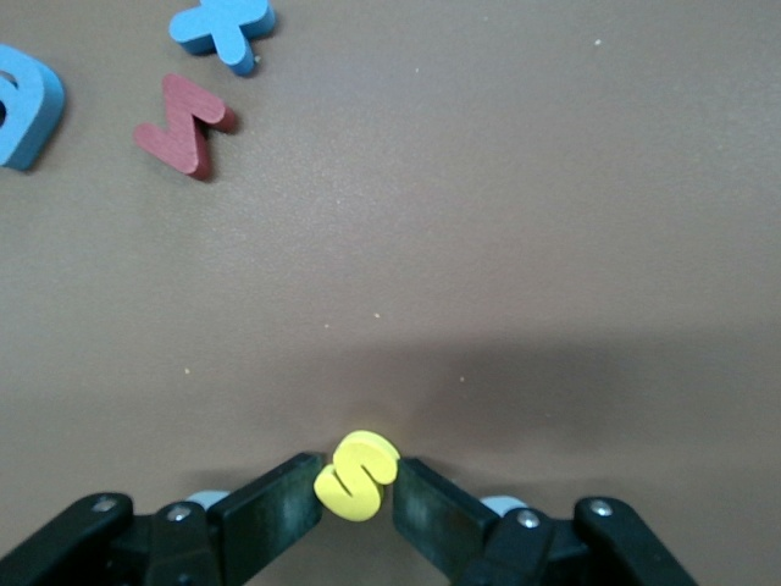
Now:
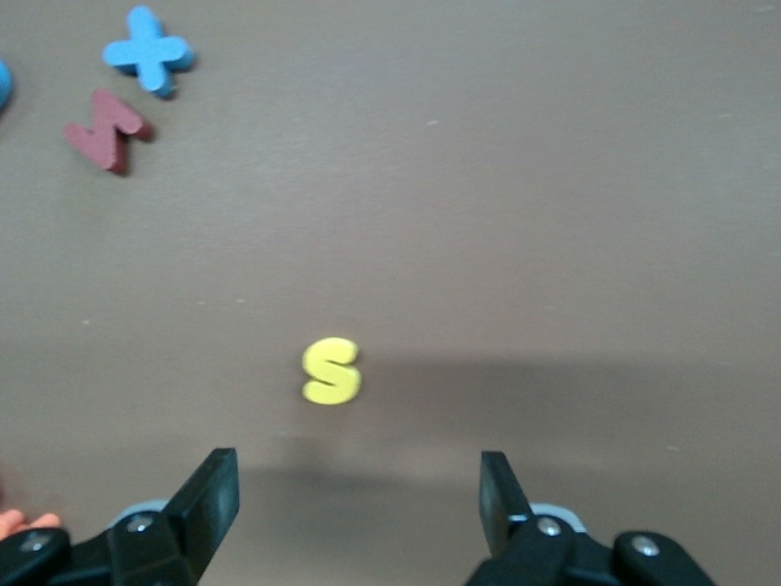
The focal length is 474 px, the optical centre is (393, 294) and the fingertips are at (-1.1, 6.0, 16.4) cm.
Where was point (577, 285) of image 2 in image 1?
out of view
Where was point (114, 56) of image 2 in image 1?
[182, 30]
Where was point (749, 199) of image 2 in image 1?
out of view
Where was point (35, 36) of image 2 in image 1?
[87, 29]
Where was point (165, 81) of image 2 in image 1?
[247, 50]
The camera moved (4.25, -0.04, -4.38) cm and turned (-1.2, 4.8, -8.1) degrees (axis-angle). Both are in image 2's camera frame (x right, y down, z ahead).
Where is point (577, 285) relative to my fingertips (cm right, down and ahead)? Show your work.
Match in image 1: out of view, so can't triangulate
Depth by eye ≈ 18.5 cm
Right of the camera = (x − centre x) × depth ÷ focal length = (577 − 393) × 18.5 ÷ 474 = 7.2 cm
Down from the camera = (y − centre y) × depth ÷ focal length = (285 − 294) × 18.5 ÷ 474 = -0.4 cm
Offset = (right, down, depth) − fingertips = (7.2, -0.4, 18.5) − (-1.1, 6.0, 16.4) = (8.3, -6.4, 2.1) cm
Between the fingers? no
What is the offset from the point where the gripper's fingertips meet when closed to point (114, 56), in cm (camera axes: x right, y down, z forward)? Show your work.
Match in image 1: (182, 30)
Lens distortion: small
Corrected for the turn = (182, 30) rotated by (1.2, -4.8, 8.1) degrees = (172, -25)
Parallax in y = -25 − 56 = -81 px
Pixels from centre = -25 − 294 = -319 px
Depth = (focal length × move down − pixels from centre × move ahead) ÷ parallax = (474 × (-0.04) − (-319) × (-4.38)) ÷ (-81) = (-18.96 − 1397.22) ÷ (-81) = -1416.18 ÷ (-81) = 17.5 cm
Right of the camera ≈ -10.5 cm
Down from the camera ≈ -8.9 cm
Offset = (right, down, depth) − fingertips = (-10.5, -8.9, 17.5) − (-1.1, 6.0, 16.4) = (-9.4, -14.9, 1.1) cm
Between the fingers? no
